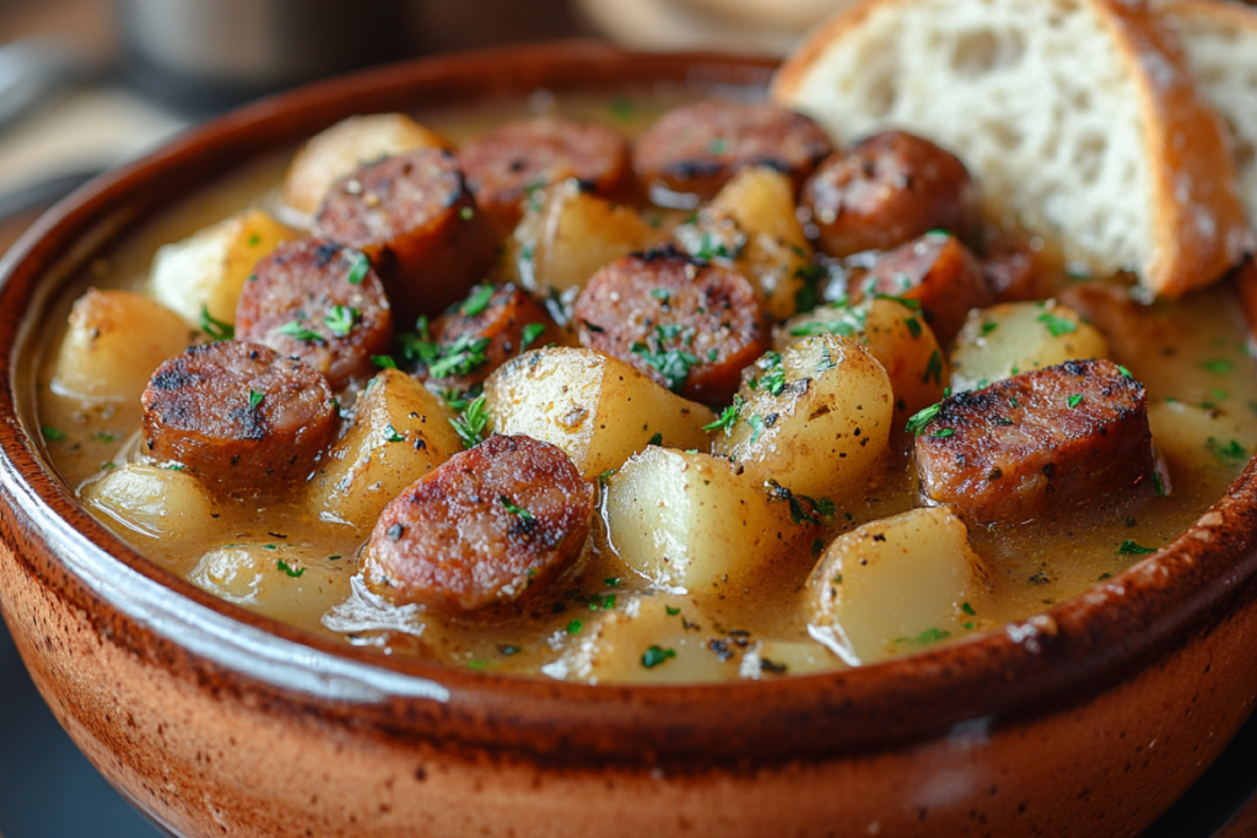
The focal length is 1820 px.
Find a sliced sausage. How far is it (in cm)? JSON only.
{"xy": [1037, 443], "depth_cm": 26.5}
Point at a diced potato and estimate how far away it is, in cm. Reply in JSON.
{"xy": [589, 406], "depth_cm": 26.9}
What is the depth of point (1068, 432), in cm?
26.5
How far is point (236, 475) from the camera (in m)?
0.273
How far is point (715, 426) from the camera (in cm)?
27.5
